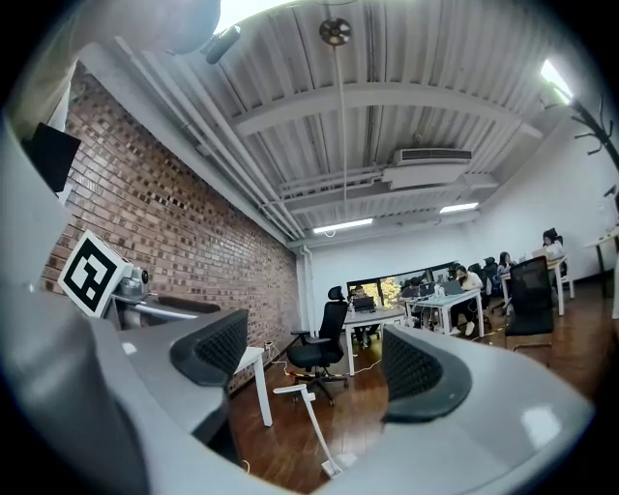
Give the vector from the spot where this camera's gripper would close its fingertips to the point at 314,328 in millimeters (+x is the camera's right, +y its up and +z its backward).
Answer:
(108, -2195, -3385)

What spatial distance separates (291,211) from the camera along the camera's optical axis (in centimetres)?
264.4

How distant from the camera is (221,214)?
5.126 ft

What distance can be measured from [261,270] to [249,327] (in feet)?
2.979

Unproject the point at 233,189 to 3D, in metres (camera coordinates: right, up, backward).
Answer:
(-1.081, 0.744, -1.840)

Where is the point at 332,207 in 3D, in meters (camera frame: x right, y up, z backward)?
(0.477, 0.782, -3.209)

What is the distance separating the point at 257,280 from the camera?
2.137 metres

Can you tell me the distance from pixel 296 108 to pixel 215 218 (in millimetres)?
1393

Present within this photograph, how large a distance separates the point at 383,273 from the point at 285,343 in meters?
3.000

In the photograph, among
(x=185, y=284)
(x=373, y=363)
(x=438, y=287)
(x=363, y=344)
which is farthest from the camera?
(x=363, y=344)

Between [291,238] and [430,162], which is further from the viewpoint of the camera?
[291,238]

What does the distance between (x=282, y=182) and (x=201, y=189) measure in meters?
1.306

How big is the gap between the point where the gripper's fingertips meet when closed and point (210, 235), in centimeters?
164.4

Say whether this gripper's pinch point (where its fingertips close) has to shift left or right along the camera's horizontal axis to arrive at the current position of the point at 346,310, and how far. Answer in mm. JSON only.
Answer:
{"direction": "right", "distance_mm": 397}

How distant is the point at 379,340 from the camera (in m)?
2.455

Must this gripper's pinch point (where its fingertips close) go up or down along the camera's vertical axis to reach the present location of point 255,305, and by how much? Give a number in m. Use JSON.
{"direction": "down", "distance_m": 0.855}

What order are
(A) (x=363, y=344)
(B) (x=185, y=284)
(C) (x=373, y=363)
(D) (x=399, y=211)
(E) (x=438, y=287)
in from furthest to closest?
(D) (x=399, y=211) > (A) (x=363, y=344) > (E) (x=438, y=287) > (C) (x=373, y=363) > (B) (x=185, y=284)

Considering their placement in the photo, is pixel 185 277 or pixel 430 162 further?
pixel 430 162

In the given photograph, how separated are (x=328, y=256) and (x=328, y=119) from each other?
3.324m

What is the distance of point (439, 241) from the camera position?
3579mm

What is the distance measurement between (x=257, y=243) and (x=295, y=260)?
2018 mm

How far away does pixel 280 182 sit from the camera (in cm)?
231.3

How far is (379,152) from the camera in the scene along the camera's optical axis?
183.5cm

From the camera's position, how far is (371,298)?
2.399 metres

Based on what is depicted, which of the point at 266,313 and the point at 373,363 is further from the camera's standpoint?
the point at 266,313

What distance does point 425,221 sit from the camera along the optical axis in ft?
10.644

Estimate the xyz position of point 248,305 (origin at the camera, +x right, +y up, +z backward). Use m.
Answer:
(-0.835, -0.849, -1.766)
